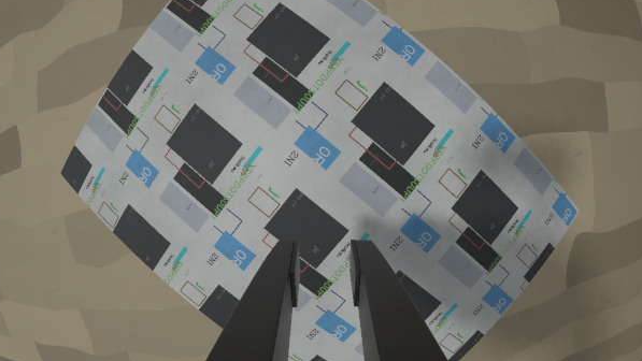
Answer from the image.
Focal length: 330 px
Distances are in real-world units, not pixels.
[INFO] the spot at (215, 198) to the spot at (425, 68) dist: 14 centimetres
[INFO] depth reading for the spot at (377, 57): 17 centimetres
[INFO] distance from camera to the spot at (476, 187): 18 centimetres
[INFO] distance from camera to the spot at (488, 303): 18 centimetres
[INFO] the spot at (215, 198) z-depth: 18 centimetres
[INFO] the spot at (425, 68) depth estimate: 17 centimetres
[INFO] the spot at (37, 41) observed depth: 17 centimetres
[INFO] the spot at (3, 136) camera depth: 18 centimetres
